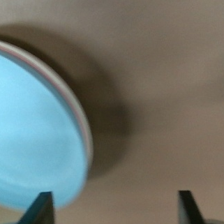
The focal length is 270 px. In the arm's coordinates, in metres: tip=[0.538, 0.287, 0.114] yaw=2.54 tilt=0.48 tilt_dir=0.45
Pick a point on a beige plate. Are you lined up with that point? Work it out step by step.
Beige plate: at (70, 96)
Where the gripper would land: (148, 109)
Offset right in the picture ≈ -0.068 m
Offset up in the picture ≈ 0.016 m
Picture right, in the arm's axes = (cos(yaw), sin(yaw)) = (cos(2.54), sin(2.54)) = (-0.824, 0.566)
Picture up, in the arm's axes = (-sin(yaw), cos(yaw)) = (-0.566, -0.824)
Move = offset right × picture right + offset up × picture up = -0.068 × (-0.824, 0.566) + 0.016 × (-0.566, -0.824) = (0.047, -0.052) m
Goal = tip + move = (0.538, 0.287) + (0.047, -0.052) = (0.585, 0.235) m
Distance to move = √(0.047² + (-0.052)²) = 0.070 m
Lined up (within 0.02 m)? 0.070 ≥ 0.02, so no
